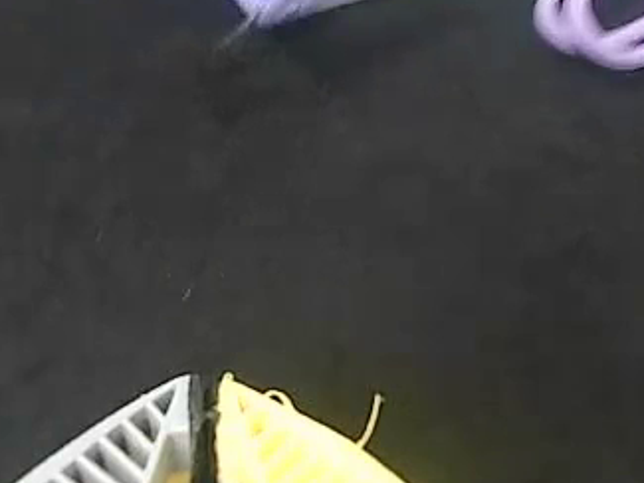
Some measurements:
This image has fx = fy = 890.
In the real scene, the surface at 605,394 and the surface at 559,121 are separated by 10.6 centimeters, point to point.
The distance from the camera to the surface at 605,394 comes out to 24.7 centimeters.
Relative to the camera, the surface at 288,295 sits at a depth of 26.2 centimeters.
